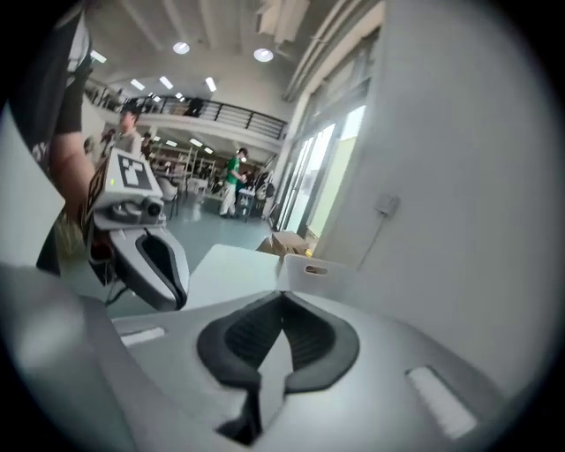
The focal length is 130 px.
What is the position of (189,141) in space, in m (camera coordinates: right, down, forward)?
(-4.106, -3.610, 4.594)

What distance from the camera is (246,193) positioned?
139.24 inches

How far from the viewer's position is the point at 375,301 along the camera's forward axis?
0.45m

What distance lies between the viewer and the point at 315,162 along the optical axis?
2270mm

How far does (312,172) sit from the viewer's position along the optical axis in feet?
7.30

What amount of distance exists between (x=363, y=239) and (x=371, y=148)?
53.6 cm

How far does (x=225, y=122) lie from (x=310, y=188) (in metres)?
4.63

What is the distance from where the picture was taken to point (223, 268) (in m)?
0.58

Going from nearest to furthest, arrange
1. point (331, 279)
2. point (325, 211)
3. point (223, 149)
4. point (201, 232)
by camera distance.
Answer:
point (331, 279) < point (325, 211) < point (201, 232) < point (223, 149)

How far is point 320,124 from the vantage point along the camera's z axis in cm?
214.8

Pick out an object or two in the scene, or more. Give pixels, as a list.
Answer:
- container (311, 271)

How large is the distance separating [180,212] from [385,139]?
3.87m

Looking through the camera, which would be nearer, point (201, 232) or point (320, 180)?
point (320, 180)

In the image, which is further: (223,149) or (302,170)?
(223,149)

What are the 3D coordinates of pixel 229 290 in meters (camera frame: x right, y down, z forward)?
(-0.210, 0.263, 0.469)

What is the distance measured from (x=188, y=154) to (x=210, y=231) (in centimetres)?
443.2

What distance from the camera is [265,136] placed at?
14.449 feet

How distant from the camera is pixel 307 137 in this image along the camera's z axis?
2767 millimetres
